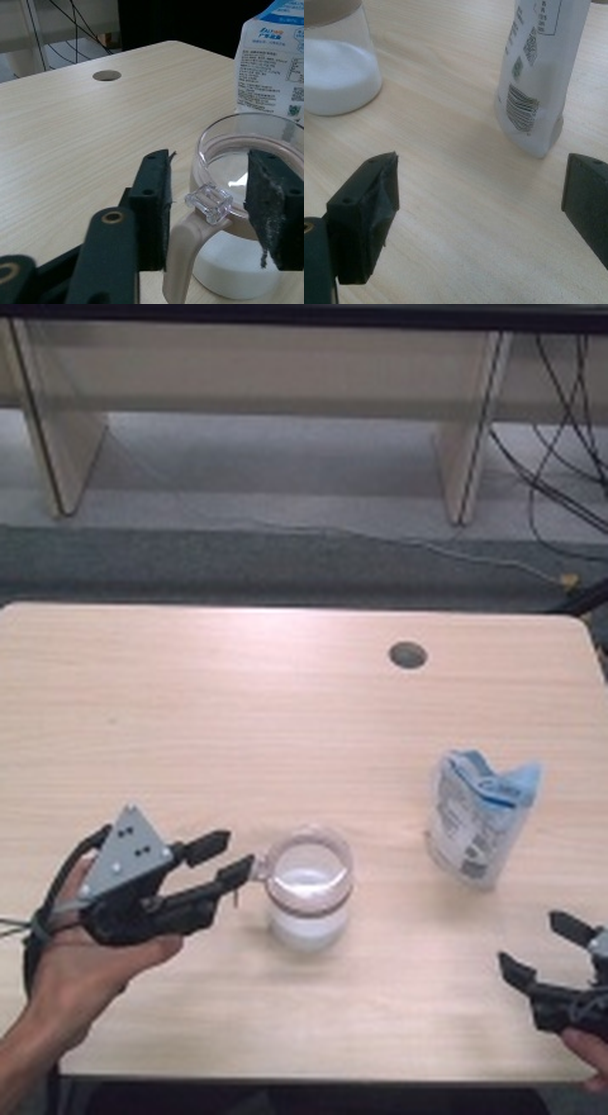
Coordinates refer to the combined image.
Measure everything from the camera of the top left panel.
Which of the two, the surface at (x=41, y=39) or the surface at (x=86, y=215), is further from the camera?
The surface at (x=41, y=39).
Need the closer of the surface at (x=110, y=79) and the surface at (x=156, y=285) to the camera.
The surface at (x=156, y=285).
Measure the straight-line distance from the surface at (x=41, y=39) to the surface at (x=37, y=127). Don't use digits.
One hundred two centimetres.
Guess how far the surface at (x=37, y=127) is from the lens. Don't use digits.
Thirty-six centimetres.
Does the surface at (x=217, y=160) lie beyond 7 centimetres of the camera? Return a boolean.
True
How far away does the surface at (x=34, y=237) sit from the point where this was shot? Don't use digits.
Twenty-four centimetres.
